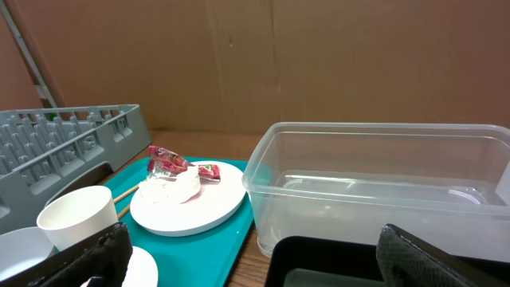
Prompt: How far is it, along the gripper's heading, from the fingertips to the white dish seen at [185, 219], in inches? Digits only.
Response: 9.0

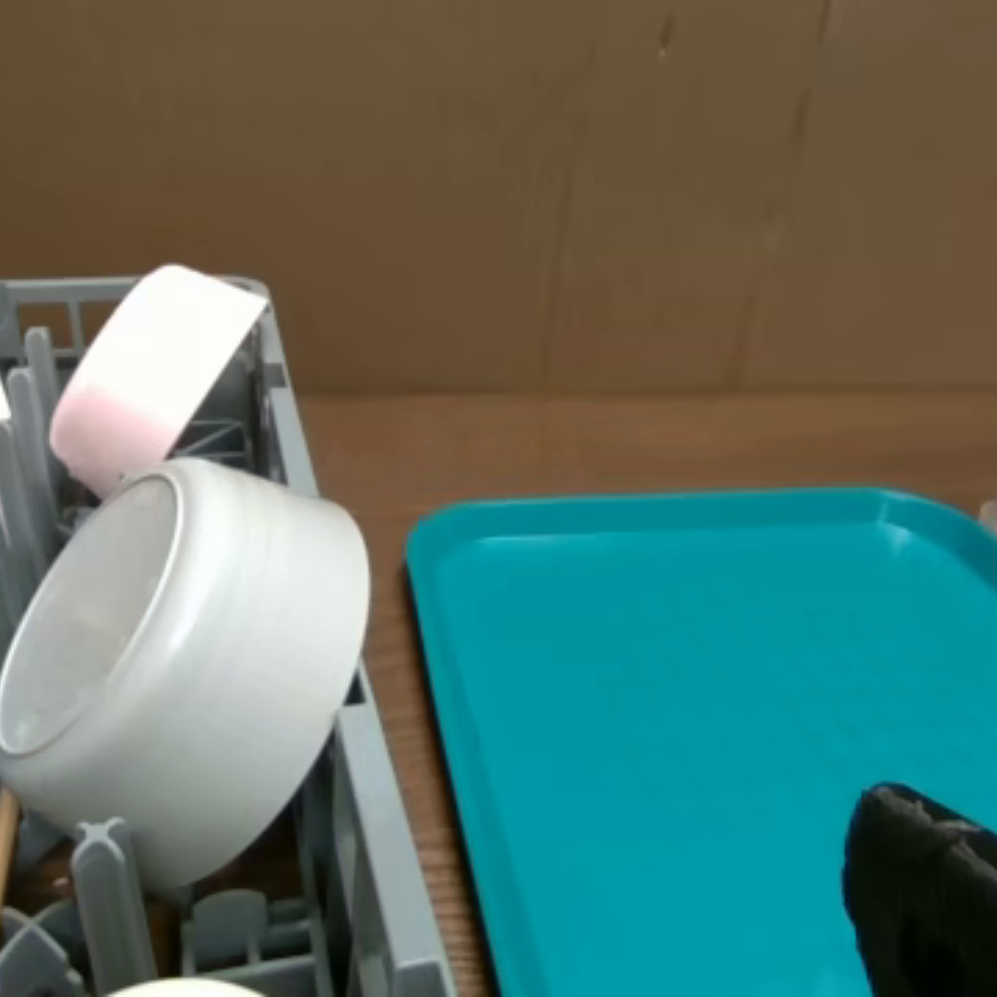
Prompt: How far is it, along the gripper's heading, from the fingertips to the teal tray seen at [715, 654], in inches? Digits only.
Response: 9.8

